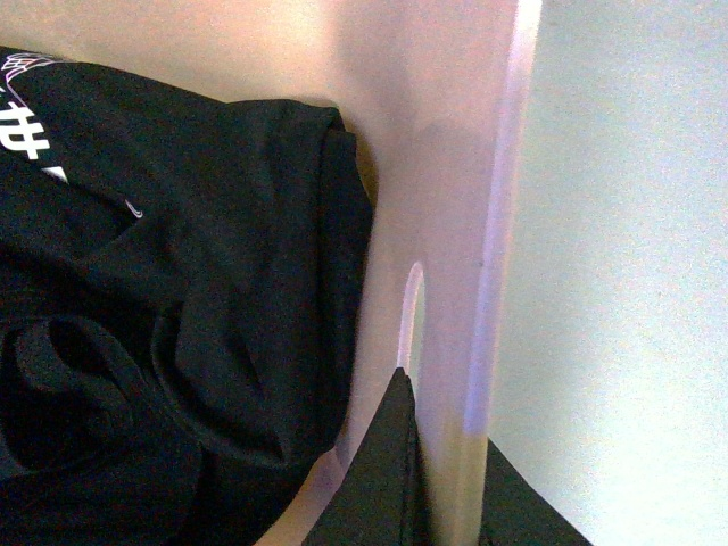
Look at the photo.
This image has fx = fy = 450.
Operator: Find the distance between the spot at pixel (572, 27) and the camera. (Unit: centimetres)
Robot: Its depth is about 32.1 centimetres.
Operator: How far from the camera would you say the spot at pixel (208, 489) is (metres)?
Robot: 0.218 metres, roughly.
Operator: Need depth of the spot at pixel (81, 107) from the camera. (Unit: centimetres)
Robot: I'd estimate 20.1 centimetres.
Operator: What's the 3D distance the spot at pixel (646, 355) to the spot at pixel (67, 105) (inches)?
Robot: About 14.8 inches.
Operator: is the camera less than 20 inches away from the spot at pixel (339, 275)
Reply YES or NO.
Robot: YES
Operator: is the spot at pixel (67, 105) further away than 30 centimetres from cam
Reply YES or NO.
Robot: NO
